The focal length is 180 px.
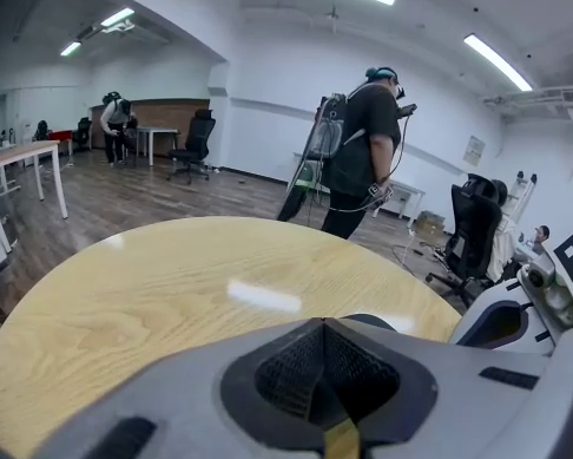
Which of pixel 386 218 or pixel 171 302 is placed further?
pixel 386 218

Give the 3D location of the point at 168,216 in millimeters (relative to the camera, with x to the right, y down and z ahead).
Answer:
(-1228, -133, 1738)

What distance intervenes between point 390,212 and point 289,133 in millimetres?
2660

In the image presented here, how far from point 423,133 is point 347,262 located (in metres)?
3.820

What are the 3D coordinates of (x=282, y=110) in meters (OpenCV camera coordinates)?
(-0.148, -2.233, 3.027)

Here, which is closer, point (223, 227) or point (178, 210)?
point (223, 227)

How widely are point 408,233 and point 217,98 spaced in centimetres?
449.5

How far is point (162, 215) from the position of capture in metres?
1.739

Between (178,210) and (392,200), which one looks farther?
(392,200)

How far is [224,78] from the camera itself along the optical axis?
275.9 centimetres

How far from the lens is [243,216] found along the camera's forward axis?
6.845 ft

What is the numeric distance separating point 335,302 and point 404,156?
3736mm

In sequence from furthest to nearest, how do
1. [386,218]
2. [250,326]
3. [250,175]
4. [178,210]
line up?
[250,175]
[386,218]
[178,210]
[250,326]

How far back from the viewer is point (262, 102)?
2991 millimetres

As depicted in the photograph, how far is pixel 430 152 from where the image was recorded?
8.556 feet

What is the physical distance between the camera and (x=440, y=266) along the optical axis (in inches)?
74.27

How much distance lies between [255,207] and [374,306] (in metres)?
2.273

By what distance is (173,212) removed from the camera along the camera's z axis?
1823 millimetres

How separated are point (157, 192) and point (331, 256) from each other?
2.677m

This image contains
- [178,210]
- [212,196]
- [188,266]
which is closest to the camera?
[188,266]

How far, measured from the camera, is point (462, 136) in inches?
88.22

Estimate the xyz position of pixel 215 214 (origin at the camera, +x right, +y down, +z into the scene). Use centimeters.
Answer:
(-80.5, -17.1, 199.8)

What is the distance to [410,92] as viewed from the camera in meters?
2.278
